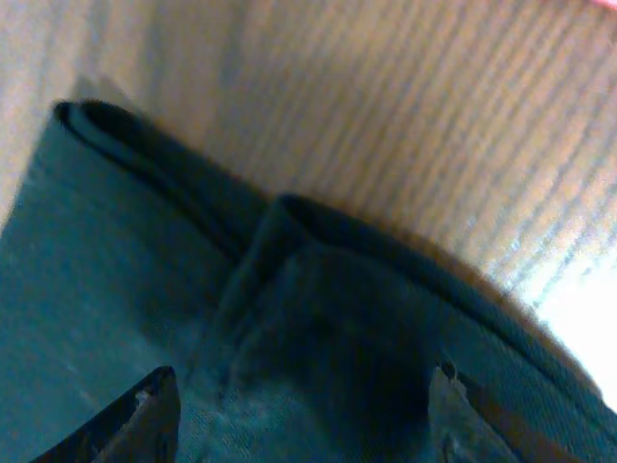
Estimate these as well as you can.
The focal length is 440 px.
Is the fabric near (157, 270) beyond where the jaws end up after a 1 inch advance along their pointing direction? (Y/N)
Y
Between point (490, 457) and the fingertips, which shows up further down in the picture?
point (490, 457)
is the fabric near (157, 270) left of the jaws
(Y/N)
Y
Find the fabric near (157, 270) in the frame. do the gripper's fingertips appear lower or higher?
lower
